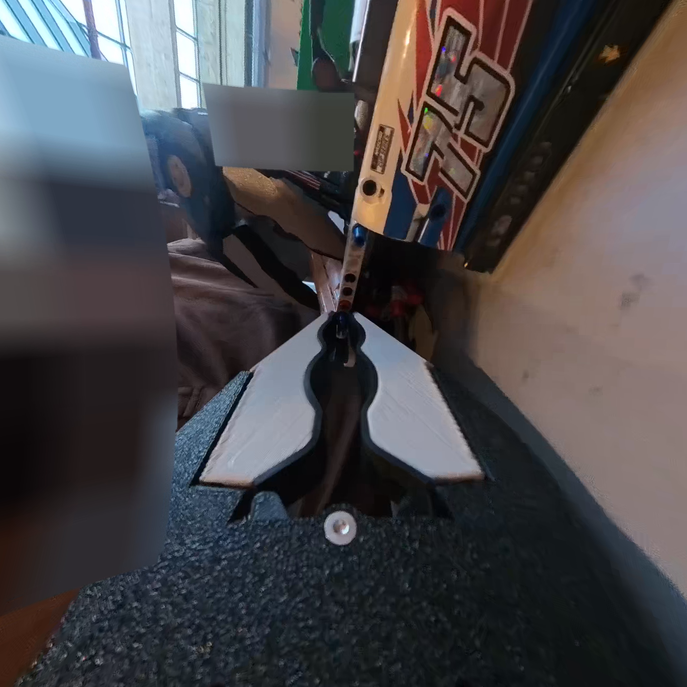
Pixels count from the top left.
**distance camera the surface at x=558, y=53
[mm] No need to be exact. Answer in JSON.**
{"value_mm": 65}

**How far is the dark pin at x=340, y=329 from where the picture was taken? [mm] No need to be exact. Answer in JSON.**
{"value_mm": 141}

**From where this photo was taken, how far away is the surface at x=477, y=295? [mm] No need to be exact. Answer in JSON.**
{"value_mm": 107}

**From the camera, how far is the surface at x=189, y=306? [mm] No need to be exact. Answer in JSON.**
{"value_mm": 273}

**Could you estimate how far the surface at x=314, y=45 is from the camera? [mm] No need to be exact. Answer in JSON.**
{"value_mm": 107}

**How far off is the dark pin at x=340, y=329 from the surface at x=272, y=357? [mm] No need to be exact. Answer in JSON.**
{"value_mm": 47}

